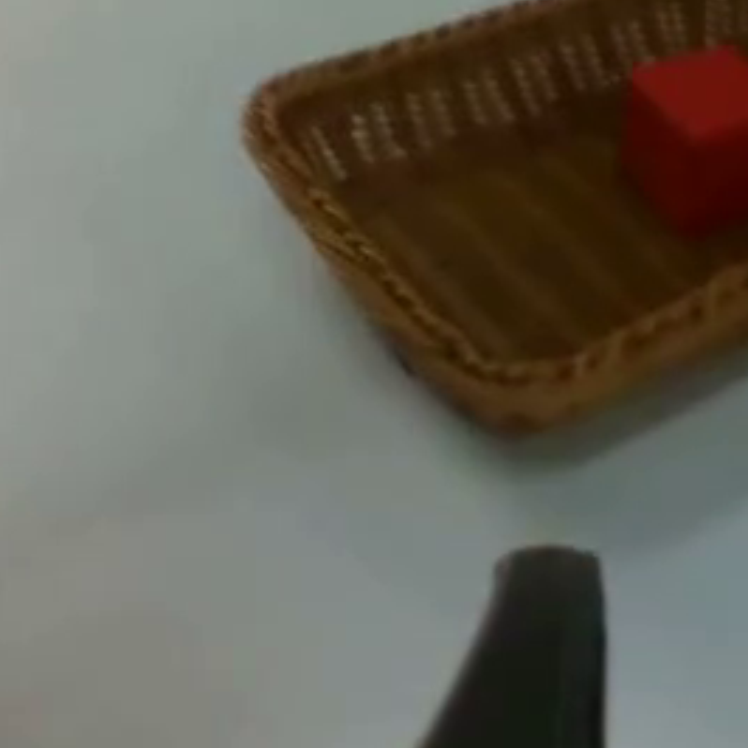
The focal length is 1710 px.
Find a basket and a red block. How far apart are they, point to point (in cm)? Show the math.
Basket: at (442, 158), depth ≈ 68.9 cm
Red block: at (710, 144), depth ≈ 63.2 cm
Offset in the image plane ≈ 10.1 cm
Depth offset = 68.9 - 63.2 = 5.7 cm
Total distance = √(offset in the image plane² + depth offset²) = √(10.1² + 5.7²) = 11.6 cm
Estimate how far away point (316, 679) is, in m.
0.522
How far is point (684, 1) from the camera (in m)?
0.733
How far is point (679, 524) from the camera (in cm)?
57.5
